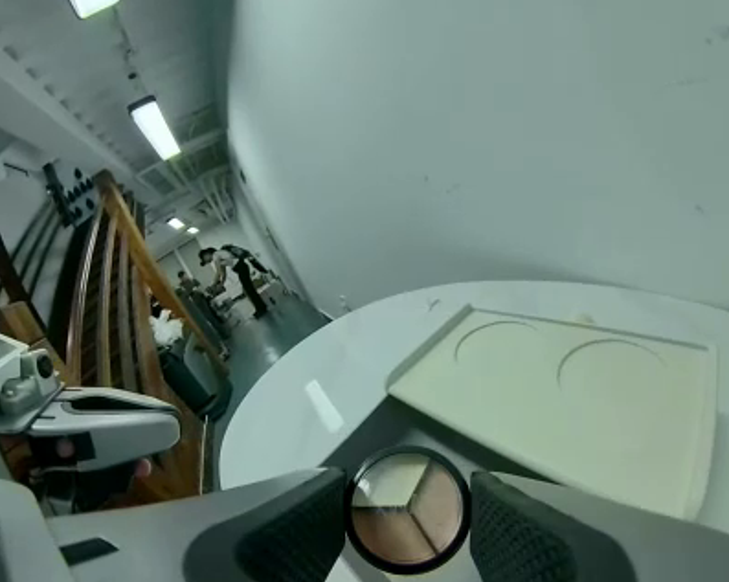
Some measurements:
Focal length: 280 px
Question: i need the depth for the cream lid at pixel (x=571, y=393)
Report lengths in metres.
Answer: Approx. 0.143 metres.

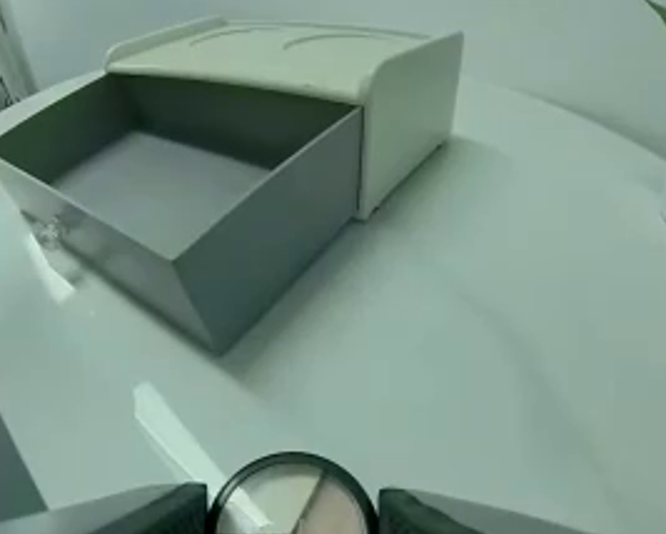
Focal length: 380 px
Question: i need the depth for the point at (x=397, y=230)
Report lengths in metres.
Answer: Approx. 0.221 metres.

